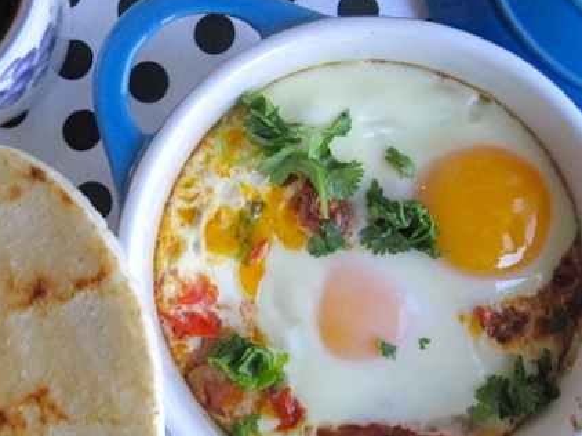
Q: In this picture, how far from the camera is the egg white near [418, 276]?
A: 0.40 meters.
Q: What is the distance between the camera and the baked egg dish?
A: 0.40 meters.
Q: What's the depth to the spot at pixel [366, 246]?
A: 0.40 meters.
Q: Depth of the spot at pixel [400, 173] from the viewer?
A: 0.40 meters.
